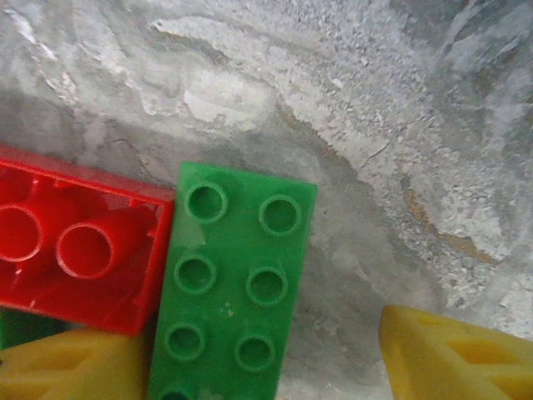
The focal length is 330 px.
If the picture were rotated 90 degrees to the left, would the red brick @ (75,250) sit below or above the green brick @ (233,283)?
(A) above
(B) below
-> B
When adding a border on one side to centre the red brick @ (75,250), which side gets the border, left or right?
(A) left
(B) right
-> A
